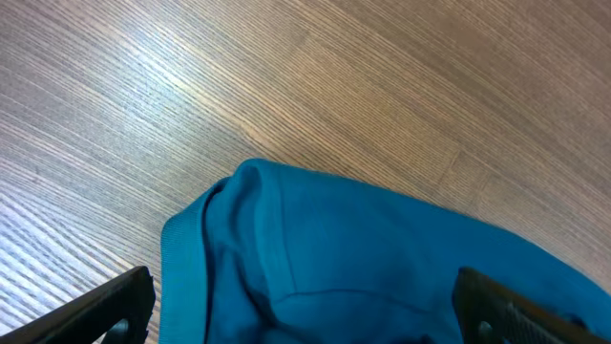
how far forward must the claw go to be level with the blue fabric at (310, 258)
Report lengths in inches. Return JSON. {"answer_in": 4.5}
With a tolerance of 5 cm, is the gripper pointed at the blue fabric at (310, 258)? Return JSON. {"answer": false}
